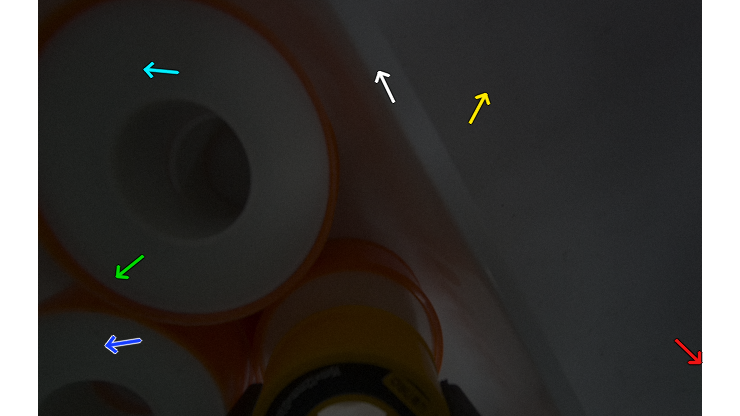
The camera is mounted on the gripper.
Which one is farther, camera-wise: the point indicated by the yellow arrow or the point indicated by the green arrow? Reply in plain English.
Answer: Looks like the point indicated by the yellow arrow.
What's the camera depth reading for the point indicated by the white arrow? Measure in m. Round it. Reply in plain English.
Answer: Depth: 0.12 m.
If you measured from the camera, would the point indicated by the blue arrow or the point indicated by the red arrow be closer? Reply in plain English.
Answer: the point indicated by the blue arrow
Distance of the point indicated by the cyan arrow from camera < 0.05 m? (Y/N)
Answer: N
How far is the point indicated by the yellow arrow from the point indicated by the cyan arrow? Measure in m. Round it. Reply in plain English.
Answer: My estimate is 0.11 m.
